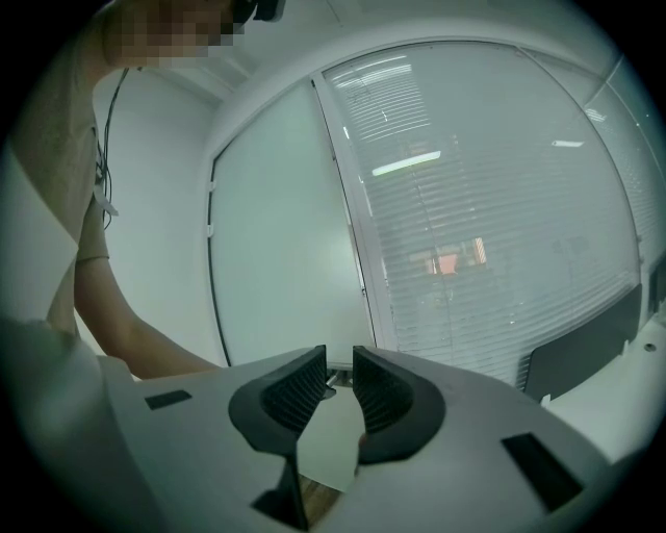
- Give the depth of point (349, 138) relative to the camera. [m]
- The camera is 0.441 metres from point (349, 138).
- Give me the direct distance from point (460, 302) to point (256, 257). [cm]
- Somewhere around 70.2 centimetres.
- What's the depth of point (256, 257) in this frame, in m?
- Point (256, 257) sits about 0.601 metres away.
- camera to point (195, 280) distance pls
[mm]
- The camera is 691 millimetres from point (195, 280).
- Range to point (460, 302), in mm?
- Approximately 325 millimetres.
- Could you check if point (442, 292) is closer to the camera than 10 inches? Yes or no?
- no
